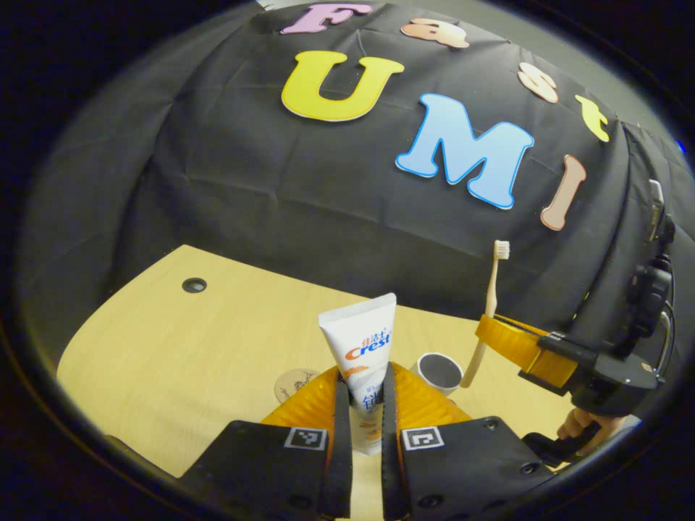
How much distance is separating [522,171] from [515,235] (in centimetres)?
24.6

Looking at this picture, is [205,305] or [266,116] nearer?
[205,305]

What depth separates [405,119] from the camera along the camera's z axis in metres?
0.548

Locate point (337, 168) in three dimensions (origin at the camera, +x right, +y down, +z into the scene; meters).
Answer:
(-0.031, -0.303, 0.622)

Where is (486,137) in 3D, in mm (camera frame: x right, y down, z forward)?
(430, -445, 534)

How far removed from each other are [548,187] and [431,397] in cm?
82.1

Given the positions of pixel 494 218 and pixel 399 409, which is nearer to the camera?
pixel 399 409

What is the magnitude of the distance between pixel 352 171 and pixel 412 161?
0.177 m

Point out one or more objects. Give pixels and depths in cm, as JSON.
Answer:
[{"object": "small white cup", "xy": [439, 371], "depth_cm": 32.6}, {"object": "white printed toothpaste tube", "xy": [360, 340], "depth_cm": 9.4}, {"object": "light wooden desktop", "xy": [185, 340], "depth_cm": 32.1}, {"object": "round tan coaster", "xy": [292, 382], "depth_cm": 32.3}]

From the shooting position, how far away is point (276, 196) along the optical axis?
2.152 ft

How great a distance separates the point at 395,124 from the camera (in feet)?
1.835

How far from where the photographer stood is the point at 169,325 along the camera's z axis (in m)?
0.334

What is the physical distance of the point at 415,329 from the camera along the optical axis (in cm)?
54.9

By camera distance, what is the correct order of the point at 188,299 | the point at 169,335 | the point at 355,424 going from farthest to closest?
the point at 188,299 > the point at 169,335 > the point at 355,424

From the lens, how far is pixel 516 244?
23.81 inches

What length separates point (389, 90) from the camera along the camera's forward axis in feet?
1.642

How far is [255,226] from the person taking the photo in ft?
2.283

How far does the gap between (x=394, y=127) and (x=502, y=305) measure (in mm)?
751
